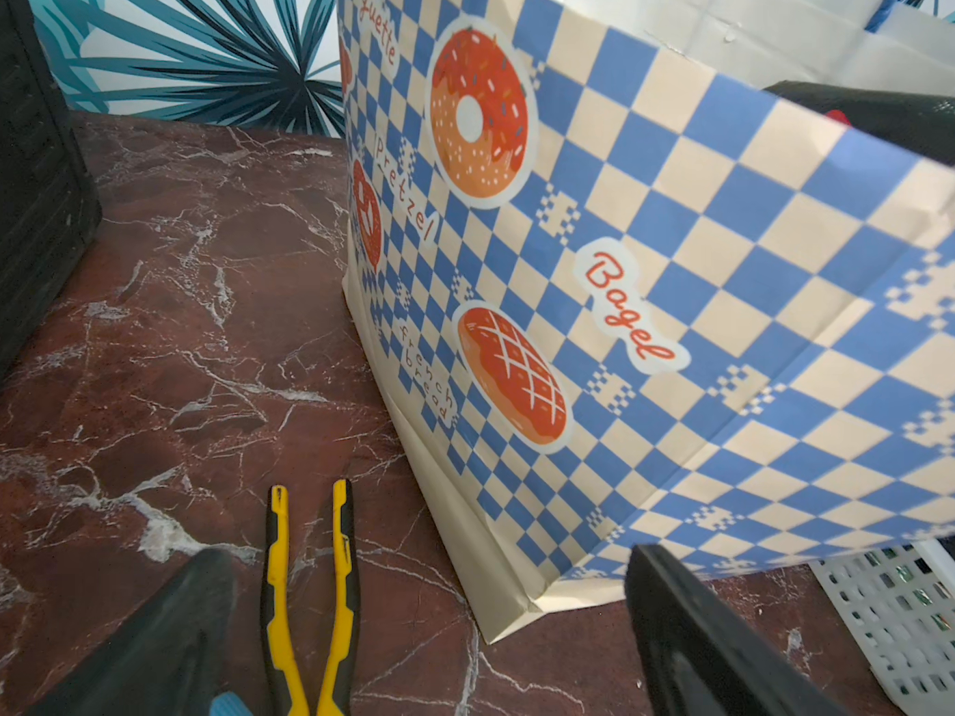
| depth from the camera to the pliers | 23.2 centimetres |
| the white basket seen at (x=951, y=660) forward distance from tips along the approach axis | 7.1 centimetres |
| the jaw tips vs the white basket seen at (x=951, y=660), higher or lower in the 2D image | higher |
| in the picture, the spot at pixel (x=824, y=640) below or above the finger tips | below |
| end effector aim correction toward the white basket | right by 27.1 centimetres and down by 17.3 centimetres |
